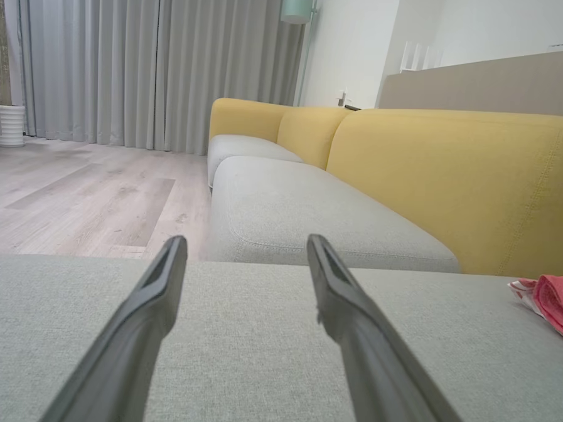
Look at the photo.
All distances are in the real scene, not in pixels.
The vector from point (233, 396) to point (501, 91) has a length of 1339 millimeters.
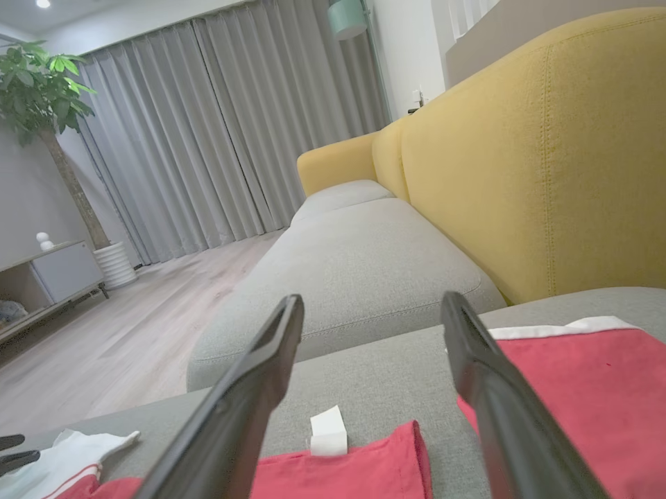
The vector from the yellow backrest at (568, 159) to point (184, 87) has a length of 3714 millimeters.
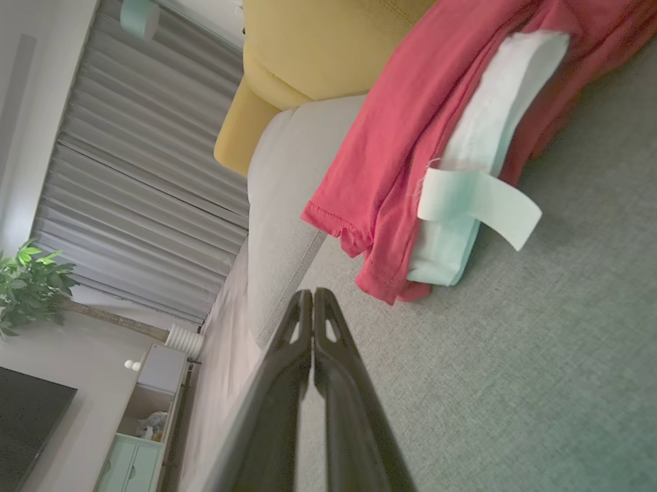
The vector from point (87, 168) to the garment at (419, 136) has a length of 3966 millimeters.
